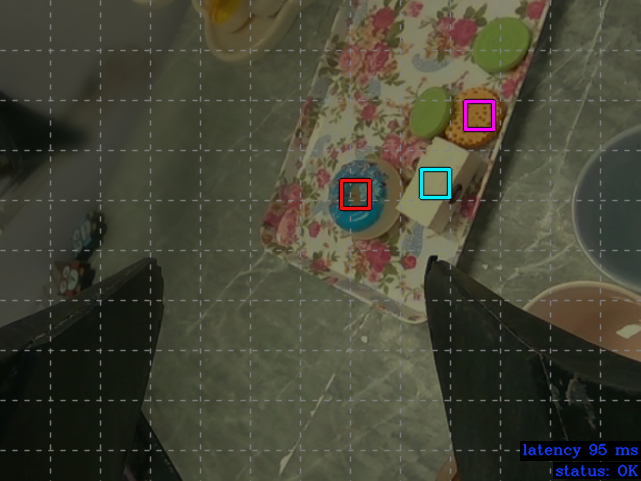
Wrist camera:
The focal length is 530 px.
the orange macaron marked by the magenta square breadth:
4.0 cm.
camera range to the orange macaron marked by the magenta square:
41.0 cm.
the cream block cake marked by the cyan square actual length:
6.4 cm.
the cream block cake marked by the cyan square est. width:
3.9 cm.
